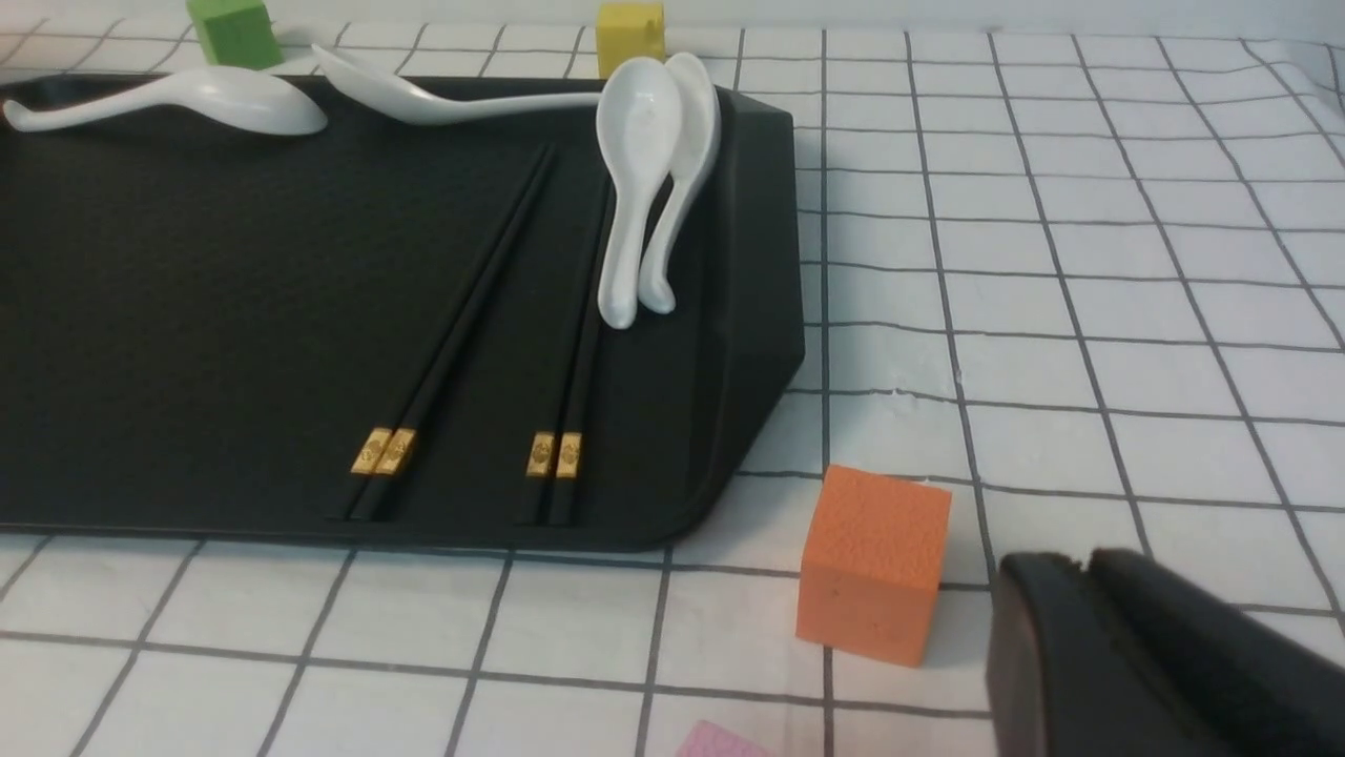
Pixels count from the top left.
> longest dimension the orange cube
4.6 centimetres
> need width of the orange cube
3.3 centimetres
